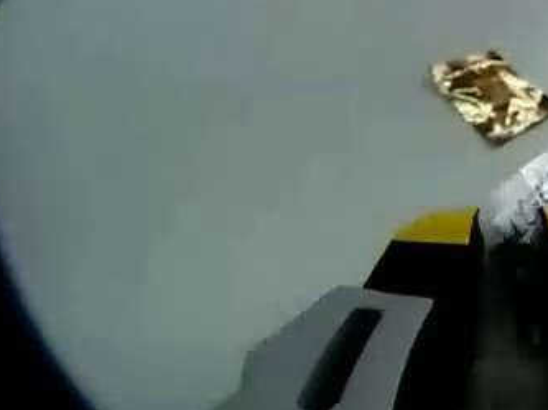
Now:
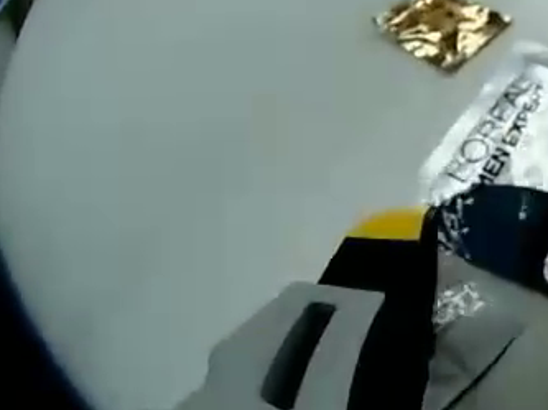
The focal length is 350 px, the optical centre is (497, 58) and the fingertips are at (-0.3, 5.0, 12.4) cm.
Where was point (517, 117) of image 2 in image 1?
out of view
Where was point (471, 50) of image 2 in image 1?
[519, 127]
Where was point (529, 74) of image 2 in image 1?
out of view
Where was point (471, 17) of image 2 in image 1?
[523, 94]
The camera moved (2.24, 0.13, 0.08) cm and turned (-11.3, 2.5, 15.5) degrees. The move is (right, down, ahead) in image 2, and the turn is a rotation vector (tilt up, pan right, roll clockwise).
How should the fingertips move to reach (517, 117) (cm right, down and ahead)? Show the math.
In image 1: out of view, so can't triangulate
Depth by eye ≈ 16.1 cm
Right of the camera = (x - centre x) * depth / focal length = (517 - 497) * 16.1 / 350 = 0.9 cm
Down from the camera = (y - centre y) * depth / focal length = (117 - 58) * 16.1 / 350 = 2.7 cm
Offset = (right, down, depth) - fingertips = (0.9, 2.7, 16.1) - (-0.3, 5.0, 12.4) = (1.2, -2.3, 3.7) cm
Between the fingers? no
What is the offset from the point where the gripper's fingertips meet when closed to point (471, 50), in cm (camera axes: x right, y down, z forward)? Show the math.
In image 1: (519, 127)
Lens distortion: small
Without the rotation = (519, 127) rotated by (11.3, -2.5, -15.5) degrees = (512, 52)
Shift in x = 512 - 471 = 41 px
Pixels from centre = 512 - 497 = 15 px
Depth = (focal length * move right - pixels from centre * move ahead) / shift = (350 * 2.24 - 15 * 0.08) / 41 = (784 - 1.2) / 41 = 782.8 / 41 = 19.1 cm
Right of the camera = (x - centre x) * depth / focal length = (471 - 497) * 19.1 / 350 = -1.4 cm
Down from the camera = (y - centre y) * depth / focal length = (50 - 58) * 19.1 / 350 = -0.4 cm
Offset = (right, down, depth) - fingertips = (-1.4, -0.4, 19.1) - (-0.3, 5.0, 12.4) = (-1.1, -5.4, 6.7) cm
Between the fingers? no
